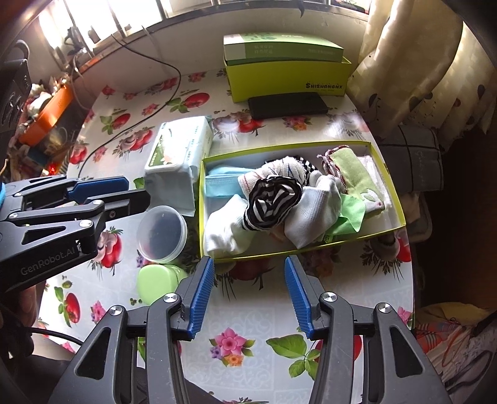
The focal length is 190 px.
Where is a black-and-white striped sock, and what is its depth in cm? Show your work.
Pixel: (273, 202)
Opposite edges: (266, 230), (280, 176)
Span in the image = sqrt((280 - 266)^2 + (230 - 176)^2) = 56 px
True span: about 6.2 cm
Distance = focal length * true span / span in the image = 190 * 6.2 / 56 = 21.0 cm
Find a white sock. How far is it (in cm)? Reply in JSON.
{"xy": [226, 230], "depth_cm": 20.9}
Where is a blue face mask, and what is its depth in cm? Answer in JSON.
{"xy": [220, 183], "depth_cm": 25.8}
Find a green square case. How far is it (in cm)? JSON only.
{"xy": [155, 283], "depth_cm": 18.6}
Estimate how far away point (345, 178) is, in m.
0.230
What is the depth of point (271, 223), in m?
0.211
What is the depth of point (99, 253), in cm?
27.4
